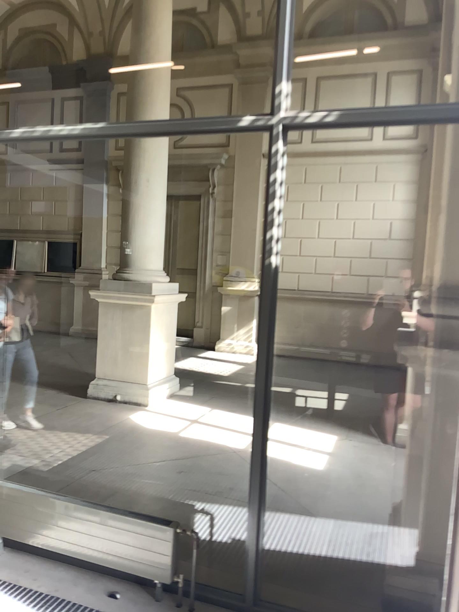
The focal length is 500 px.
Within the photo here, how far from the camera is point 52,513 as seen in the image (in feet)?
8.67

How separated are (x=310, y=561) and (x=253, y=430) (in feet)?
3.50

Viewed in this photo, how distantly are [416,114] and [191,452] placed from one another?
11.1 ft

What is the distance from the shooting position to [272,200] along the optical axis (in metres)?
2.29

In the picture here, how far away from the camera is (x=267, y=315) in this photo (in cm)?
234

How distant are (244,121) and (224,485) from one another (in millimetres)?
2671

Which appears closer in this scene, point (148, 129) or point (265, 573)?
point (148, 129)

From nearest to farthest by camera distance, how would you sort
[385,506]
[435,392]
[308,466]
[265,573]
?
[435,392]
[265,573]
[385,506]
[308,466]

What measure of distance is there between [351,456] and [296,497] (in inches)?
41.3

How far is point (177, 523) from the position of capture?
3.15 meters

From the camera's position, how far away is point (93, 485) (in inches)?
145

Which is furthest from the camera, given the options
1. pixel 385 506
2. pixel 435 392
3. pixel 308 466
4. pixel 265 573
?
pixel 308 466

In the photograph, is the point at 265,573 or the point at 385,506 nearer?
the point at 265,573

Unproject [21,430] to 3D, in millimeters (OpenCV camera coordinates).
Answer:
(-1959, 1239, 4770)

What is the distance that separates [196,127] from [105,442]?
10.3ft

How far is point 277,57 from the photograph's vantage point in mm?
2350

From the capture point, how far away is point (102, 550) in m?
2.55

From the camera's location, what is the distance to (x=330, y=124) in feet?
7.35

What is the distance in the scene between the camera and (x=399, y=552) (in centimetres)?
261

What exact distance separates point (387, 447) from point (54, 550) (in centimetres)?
327

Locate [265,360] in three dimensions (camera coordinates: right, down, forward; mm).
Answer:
(170, 286, 2334)

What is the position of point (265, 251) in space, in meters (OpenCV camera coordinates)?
(0.17, -0.22, 2.31)

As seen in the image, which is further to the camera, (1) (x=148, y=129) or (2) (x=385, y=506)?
(2) (x=385, y=506)
